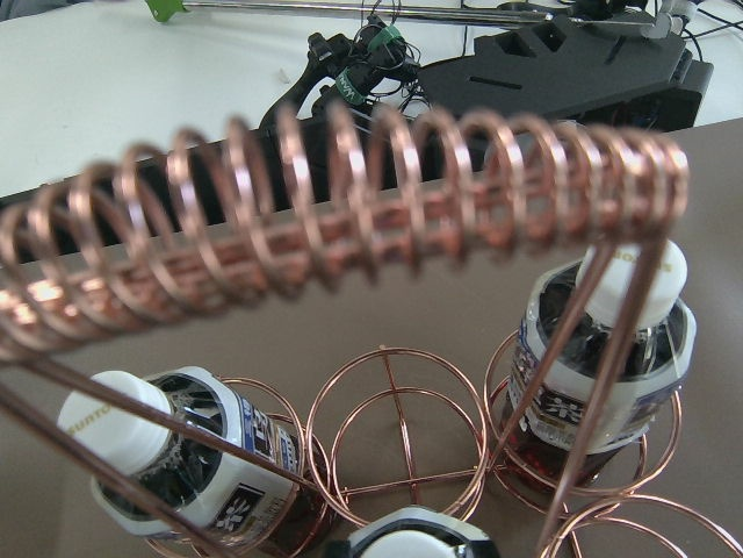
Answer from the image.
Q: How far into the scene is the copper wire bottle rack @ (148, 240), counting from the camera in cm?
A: 7 cm
